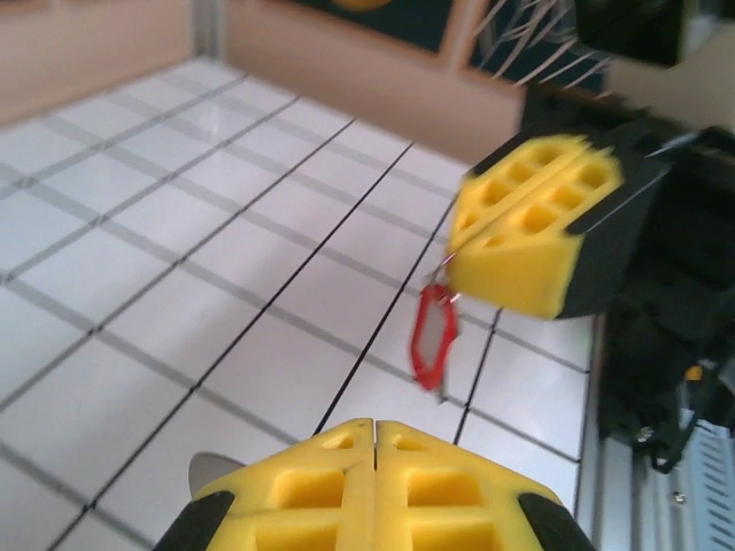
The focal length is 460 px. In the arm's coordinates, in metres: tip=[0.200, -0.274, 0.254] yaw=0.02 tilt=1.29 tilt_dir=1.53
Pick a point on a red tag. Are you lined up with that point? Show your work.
Red tag: pixel (434, 332)
Spot straight below the gripper: below the image
Gap right in the image ≈ 0.028 m
Gap up in the image ≈ 0.058 m
Image right, in the arm's axes = (cos(yaw), sin(yaw)) = (cos(0.02), sin(0.02)) = (1.000, 0.020)
Image up, in the arm's axes = (-sin(yaw), cos(yaw)) = (-0.020, 1.000)
Move = gap right * image right + gap up * image up = 0.028 * (1.000, 0.020) + 0.058 * (-0.020, 1.000) = (0.027, 0.059) m
New position = tip + move = (0.200, -0.274) + (0.027, 0.059) = (0.227, -0.215) m
Length of the move = sqrt(0.027^2 + 0.059^2) = 0.065 m
Lined up (within 0.02 m)? 0.065 >= 0.02, so no
